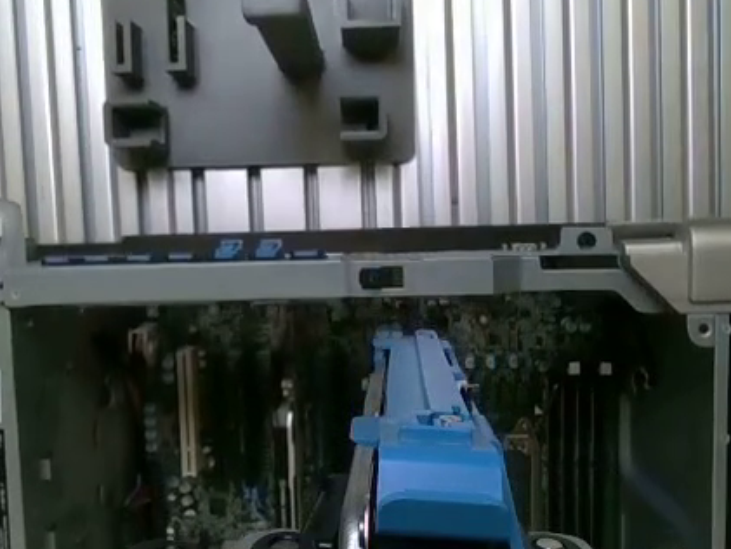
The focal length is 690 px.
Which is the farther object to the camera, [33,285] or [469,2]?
[469,2]

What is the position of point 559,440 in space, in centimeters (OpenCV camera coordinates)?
(13.2, 11.2, 46.5)

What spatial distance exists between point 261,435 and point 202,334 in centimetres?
8.0

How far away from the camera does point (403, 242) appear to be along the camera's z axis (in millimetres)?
449

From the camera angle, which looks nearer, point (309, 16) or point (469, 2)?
point (309, 16)

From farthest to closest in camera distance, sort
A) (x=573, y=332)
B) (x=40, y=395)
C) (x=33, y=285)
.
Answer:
1. (x=573, y=332)
2. (x=40, y=395)
3. (x=33, y=285)

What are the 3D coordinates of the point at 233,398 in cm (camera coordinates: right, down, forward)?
(-9.0, 8.5, 46.5)

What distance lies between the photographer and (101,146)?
47.0 cm

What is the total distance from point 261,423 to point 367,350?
3.46 inches

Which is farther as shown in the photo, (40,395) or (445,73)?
(445,73)

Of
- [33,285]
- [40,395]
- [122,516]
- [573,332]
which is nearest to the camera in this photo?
[33,285]

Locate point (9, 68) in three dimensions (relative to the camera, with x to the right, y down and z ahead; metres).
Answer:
(-0.244, -0.141, 0.468)

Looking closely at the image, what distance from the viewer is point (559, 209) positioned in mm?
471

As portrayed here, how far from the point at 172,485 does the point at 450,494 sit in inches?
15.85

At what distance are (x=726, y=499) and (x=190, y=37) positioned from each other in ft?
1.341

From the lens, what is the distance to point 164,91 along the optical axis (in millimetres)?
463

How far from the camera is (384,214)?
47.1 centimetres

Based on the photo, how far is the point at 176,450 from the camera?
0.465 m

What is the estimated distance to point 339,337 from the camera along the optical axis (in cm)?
46.3

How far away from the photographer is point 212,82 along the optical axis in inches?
18.24

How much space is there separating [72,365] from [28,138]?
183 mm

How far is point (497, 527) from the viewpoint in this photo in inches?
4.09

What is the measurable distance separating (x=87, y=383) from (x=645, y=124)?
39.4 centimetres
